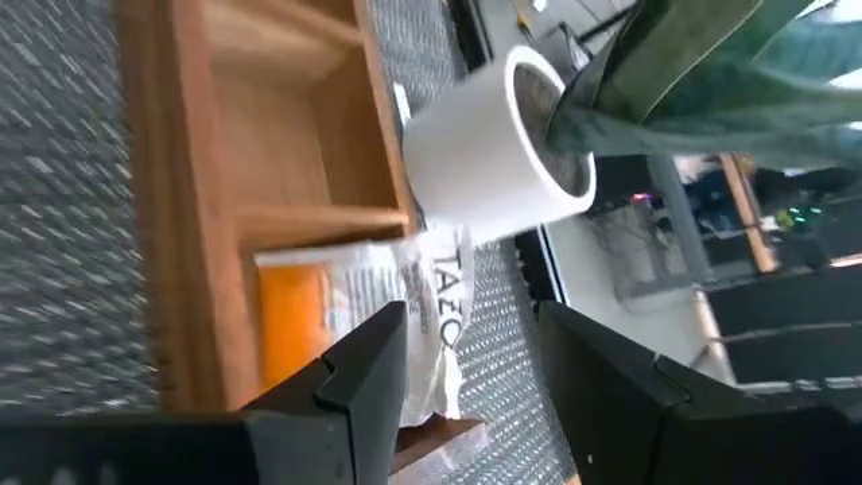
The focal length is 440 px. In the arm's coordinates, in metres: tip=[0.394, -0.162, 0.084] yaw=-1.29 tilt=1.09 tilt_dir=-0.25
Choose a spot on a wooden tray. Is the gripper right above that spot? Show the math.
Wooden tray: at (267, 170)
Where the gripper would land: (298, 375)
Error right in the image ≈ -0.032 m
Error up in the image ≈ 0.074 m
Image right, in the arm's axes = (cos(yaw), sin(yaw)) = (cos(-1.29), sin(-1.29)) = (0.277, -0.961)
Image up, in the arm's axes = (-sin(yaw), cos(yaw)) = (0.961, 0.277)
Move = error right · image right + error up · image up = -0.032 · (0.277, -0.961) + 0.074 · (0.961, 0.277) = (0.062, 0.051) m
Target = tip + move = (0.394, -0.162) + (0.062, 0.051) = (0.456, -0.111) m
Length of the move = √(0.062² + 0.051²) = 0.080 m
Lined up (within 0.02 m)? 0.080 ≥ 0.02, so no
